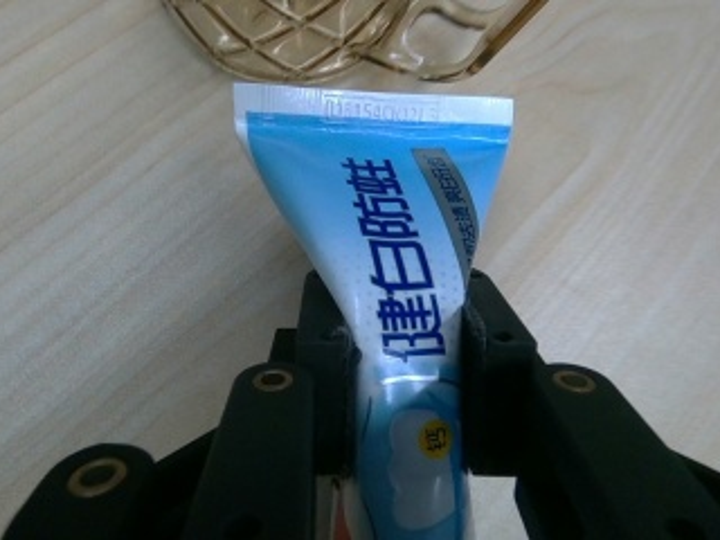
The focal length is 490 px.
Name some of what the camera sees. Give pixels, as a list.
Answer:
- amber patterned glass (347, 34)

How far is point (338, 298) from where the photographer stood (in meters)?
0.082

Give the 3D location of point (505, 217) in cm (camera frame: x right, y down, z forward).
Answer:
(4.1, -1.5, 13.9)

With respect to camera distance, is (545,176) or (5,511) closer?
(5,511)

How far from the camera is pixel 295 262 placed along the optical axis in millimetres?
127

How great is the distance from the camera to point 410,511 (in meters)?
0.074

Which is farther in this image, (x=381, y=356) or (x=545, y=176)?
(x=545, y=176)

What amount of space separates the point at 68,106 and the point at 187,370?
0.076 meters

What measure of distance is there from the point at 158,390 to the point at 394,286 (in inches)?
2.70

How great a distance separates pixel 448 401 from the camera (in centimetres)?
7.8

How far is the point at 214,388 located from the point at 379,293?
2.30 inches

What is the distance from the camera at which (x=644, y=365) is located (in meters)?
0.137

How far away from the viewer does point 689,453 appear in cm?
13.5

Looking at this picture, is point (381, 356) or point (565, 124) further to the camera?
point (565, 124)

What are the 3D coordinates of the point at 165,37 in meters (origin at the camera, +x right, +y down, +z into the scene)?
(-0.054, -0.064, 0.132)

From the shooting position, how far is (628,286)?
0.141 meters

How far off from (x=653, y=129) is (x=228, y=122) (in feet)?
0.425

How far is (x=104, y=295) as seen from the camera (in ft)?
0.385
